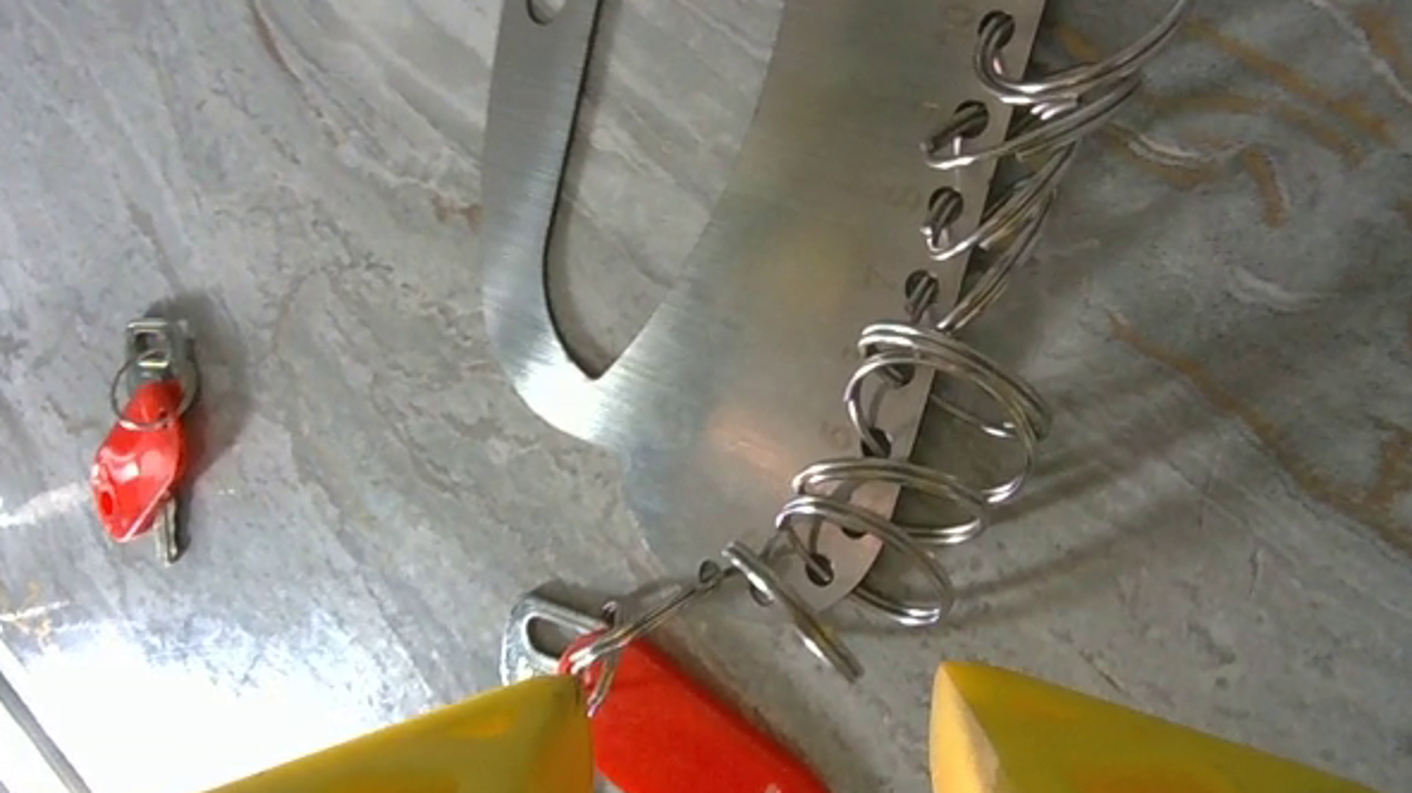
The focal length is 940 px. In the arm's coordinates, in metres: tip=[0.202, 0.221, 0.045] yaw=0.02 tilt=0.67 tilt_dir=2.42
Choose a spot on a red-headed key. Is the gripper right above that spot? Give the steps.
Red-headed key: pixel (139, 462)
Going straight down, the gripper lands at: (878, 633)
Offset right in the image ≈ -0.164 m
Offset up in the image ≈ 0.015 m
Image right, in the arm's axes = (cos(yaw), sin(yaw)) = (cos(0.02), sin(0.02)) = (1.000, 0.020)
Image up, in the arm's axes = (-sin(yaw), cos(yaw)) = (-0.020, 1.000)
Move = offset right · image right + offset up · image up = -0.164 · (1.000, 0.020) + 0.015 · (-0.020, 1.000) = (-0.164, 0.012) m
New position = tip + move = (0.202, 0.221) + (-0.164, 0.012) = (0.038, 0.233) m
Distance to move = √((-0.164)² + 0.012²) = 0.164 m
Lined up (within 0.02 m)? 0.164 ≥ 0.02, so no
